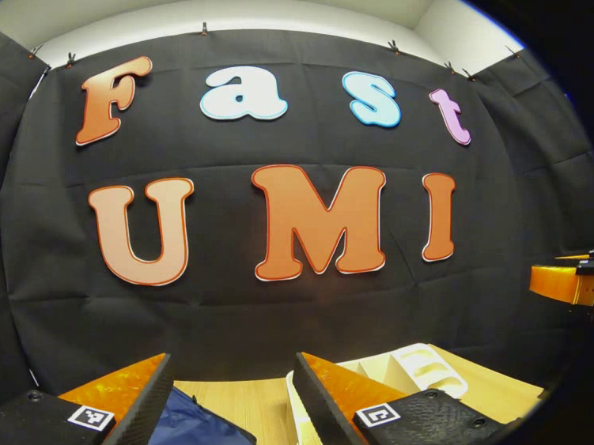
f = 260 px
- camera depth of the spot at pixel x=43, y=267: 20in
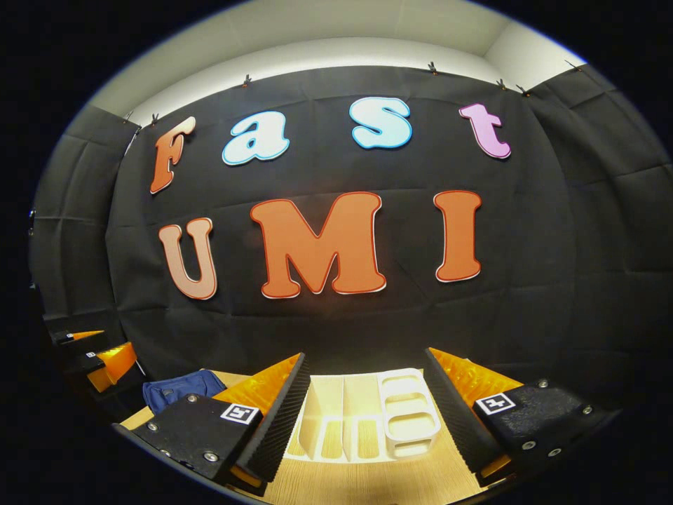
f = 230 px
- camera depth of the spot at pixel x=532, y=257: 25in
